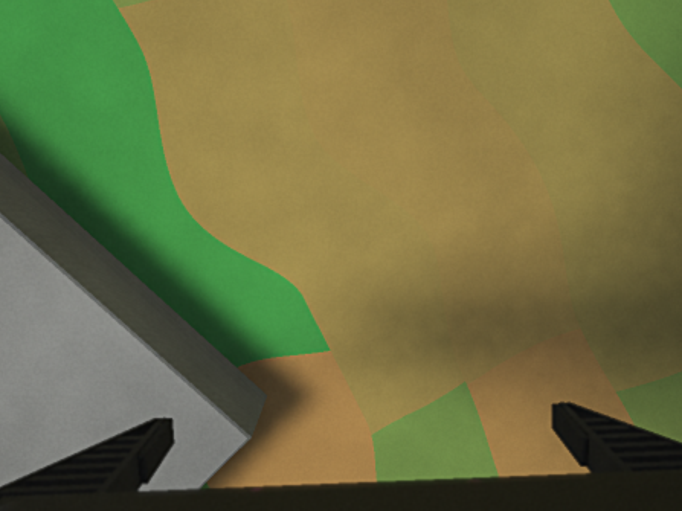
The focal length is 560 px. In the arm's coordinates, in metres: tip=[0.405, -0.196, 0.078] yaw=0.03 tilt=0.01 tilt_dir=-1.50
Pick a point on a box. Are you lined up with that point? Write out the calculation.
Box: at (16, 325)
Spot straight below the gripper: (360, 327)
Error right in the picture ~ -0.112 m
Error up in the picture ~ 0.015 m
Picture right, in the arm's axes = (cos(yaw), sin(yaw)) = (cos(0.03), sin(0.03)) = (1.000, 0.030)
Picture up, in the arm's axes = (-sin(yaw), cos(yaw)) = (-0.030, 1.000)
Move = error right * picture right + error up * picture up = -0.112 * (1.000, 0.030) + 0.015 * (-0.030, 1.000) = (-0.112, 0.012) m
New position = tip + move = (0.405, -0.196) + (-0.112, 0.012) = (0.293, -0.184) m
Distance to move = sqrt((-0.112)**2 + 0.012**2) = 0.113 m
Lined up (within 0.02 m)? 0.113 >= 0.02, so no
